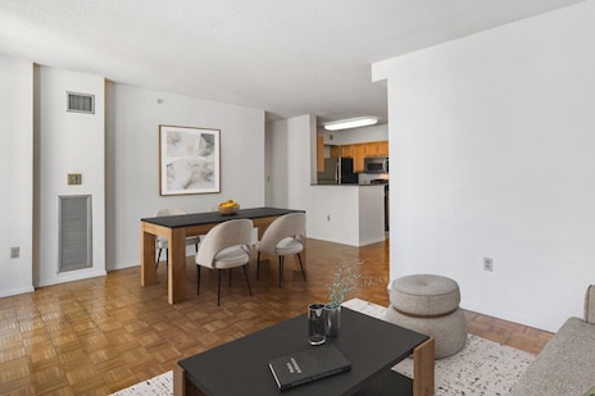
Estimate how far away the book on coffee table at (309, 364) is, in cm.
146.9
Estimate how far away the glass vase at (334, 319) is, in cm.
176.7
